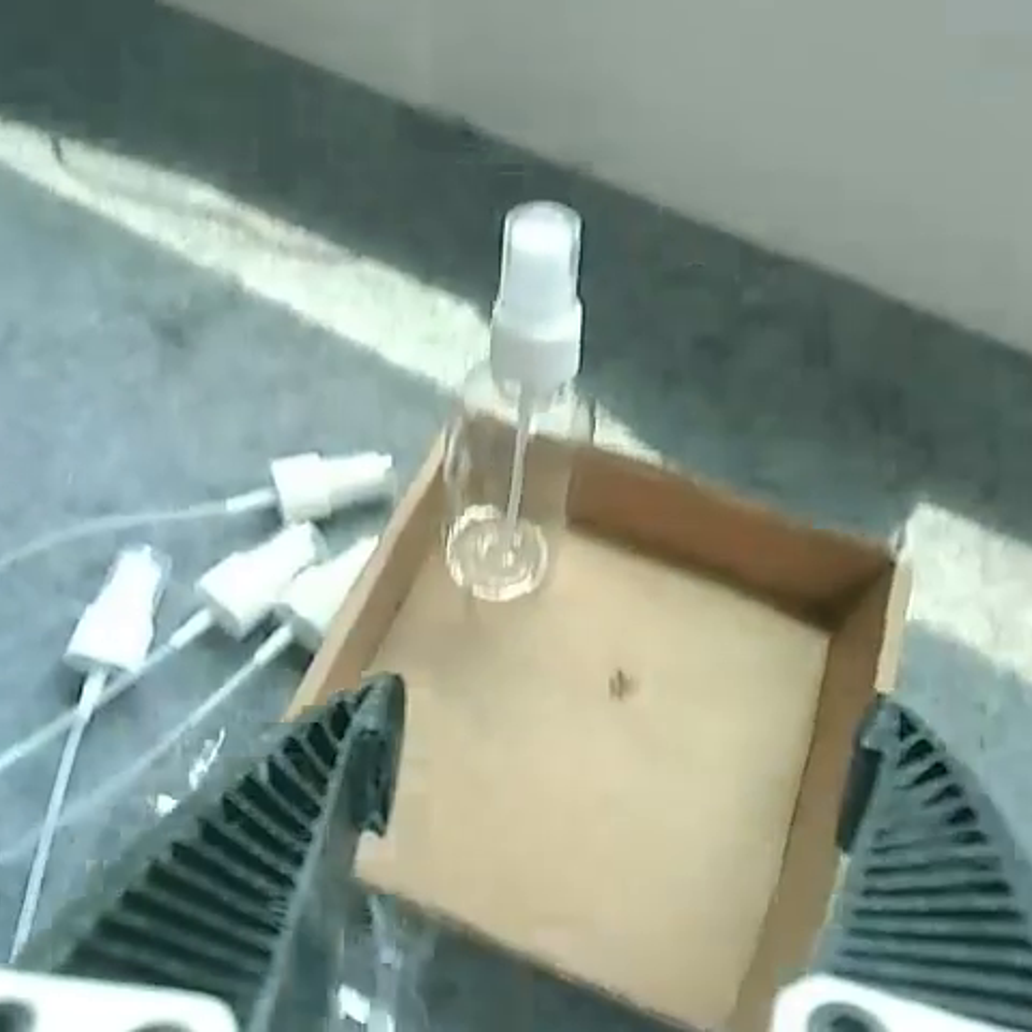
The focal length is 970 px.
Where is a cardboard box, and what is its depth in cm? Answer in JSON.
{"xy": [628, 747], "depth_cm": 30.4}
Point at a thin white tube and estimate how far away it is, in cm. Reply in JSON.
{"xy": [280, 639], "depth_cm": 30.0}
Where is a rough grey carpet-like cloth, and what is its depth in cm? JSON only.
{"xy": [3, 366], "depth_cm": 36.5}
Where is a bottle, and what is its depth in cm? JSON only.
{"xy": [523, 418], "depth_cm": 25.5}
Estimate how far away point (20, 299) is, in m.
0.383
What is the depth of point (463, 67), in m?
0.442
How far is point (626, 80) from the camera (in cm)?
40.7
